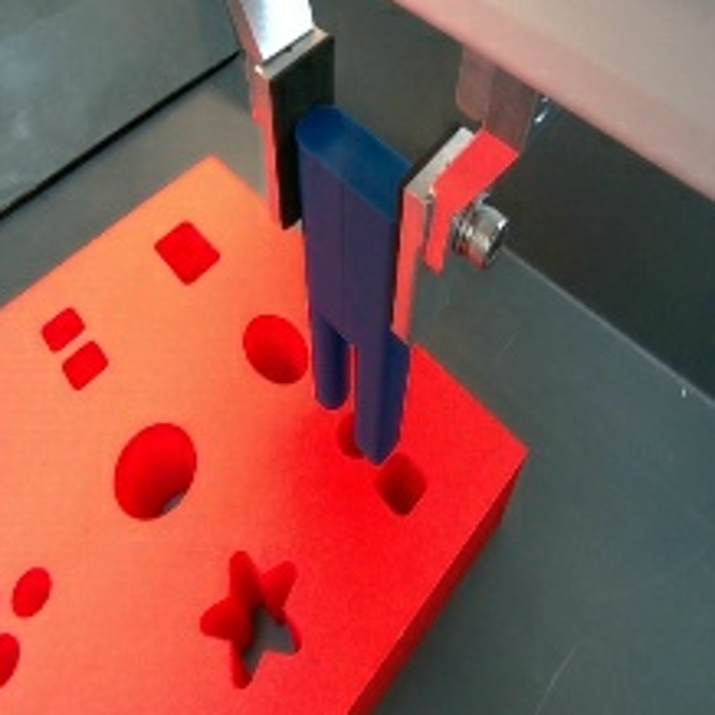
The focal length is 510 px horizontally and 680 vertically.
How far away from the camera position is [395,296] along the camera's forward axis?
132 mm

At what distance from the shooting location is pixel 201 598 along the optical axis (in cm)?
18.9

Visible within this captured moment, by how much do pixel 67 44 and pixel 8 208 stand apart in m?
0.109

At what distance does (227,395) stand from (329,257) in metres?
0.106

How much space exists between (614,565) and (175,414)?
211 mm

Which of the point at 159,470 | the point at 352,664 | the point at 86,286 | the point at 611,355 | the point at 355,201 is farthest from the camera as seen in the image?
the point at 611,355

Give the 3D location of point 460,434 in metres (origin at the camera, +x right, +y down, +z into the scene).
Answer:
(0.044, 0.025, 0.223)

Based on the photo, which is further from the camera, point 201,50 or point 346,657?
point 201,50

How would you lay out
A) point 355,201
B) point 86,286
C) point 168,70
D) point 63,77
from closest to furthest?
1. point 355,201
2. point 86,286
3. point 63,77
4. point 168,70

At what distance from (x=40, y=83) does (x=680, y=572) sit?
476 mm

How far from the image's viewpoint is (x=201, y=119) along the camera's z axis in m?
0.416

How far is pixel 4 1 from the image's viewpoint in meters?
0.367

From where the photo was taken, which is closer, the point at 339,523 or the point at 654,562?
the point at 339,523

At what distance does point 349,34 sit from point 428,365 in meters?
0.215

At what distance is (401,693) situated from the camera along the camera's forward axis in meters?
0.219

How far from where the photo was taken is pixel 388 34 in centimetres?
33.9

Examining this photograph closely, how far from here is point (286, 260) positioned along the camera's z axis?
0.271 metres

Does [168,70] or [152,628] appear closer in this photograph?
[152,628]

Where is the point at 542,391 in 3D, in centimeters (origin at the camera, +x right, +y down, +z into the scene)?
(10.3, 1.4, 29.1)

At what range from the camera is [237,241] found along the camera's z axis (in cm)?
27.8

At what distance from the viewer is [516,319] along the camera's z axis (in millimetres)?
315

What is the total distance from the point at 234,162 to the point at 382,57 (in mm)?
125

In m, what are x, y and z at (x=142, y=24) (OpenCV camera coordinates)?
(-0.180, -0.210, 0.416)
